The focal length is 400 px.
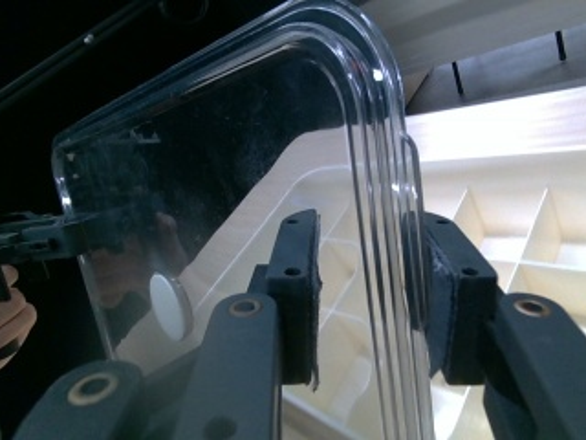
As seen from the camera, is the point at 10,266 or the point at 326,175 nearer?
the point at 326,175

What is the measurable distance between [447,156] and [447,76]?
183.1 centimetres

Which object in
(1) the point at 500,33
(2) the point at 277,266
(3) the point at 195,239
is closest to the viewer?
(2) the point at 277,266

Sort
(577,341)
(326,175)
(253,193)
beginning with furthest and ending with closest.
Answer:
(253,193) > (326,175) > (577,341)

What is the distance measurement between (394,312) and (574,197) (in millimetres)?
214

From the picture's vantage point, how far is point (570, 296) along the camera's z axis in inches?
8.43

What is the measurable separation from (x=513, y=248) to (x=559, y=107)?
0.18 metres

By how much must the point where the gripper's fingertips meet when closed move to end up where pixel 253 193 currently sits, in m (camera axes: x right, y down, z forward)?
(-0.037, -0.019, 0.074)

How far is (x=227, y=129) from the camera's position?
0.18 metres

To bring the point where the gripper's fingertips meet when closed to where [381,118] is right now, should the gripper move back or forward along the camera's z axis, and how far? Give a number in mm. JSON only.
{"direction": "back", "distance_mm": 26}

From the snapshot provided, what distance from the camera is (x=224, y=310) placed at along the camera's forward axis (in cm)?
7.0

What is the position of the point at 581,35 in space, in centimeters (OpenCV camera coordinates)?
(119.0, -76.1, 152.9)

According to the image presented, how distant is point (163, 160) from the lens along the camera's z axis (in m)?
0.23

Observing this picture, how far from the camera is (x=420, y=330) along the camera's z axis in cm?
8.9

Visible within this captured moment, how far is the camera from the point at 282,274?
0.250 ft

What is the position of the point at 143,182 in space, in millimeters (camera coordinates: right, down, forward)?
(-89, -22, 247)

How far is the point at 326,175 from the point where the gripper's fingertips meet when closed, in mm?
47

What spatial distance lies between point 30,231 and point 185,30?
1.33 meters

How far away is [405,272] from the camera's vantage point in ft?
0.29

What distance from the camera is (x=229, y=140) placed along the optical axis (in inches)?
7.27

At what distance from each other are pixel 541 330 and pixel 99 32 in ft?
4.67

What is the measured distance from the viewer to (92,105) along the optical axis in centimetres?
124.7

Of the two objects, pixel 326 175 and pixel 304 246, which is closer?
pixel 304 246

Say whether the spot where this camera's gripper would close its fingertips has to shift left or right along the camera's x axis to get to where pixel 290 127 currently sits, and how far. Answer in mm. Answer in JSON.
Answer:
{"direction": "left", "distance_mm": 20}

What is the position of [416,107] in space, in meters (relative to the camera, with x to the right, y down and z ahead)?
(0.632, -0.575, 1.981)

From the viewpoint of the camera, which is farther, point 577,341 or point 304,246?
point 304,246

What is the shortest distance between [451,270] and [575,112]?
37.2cm
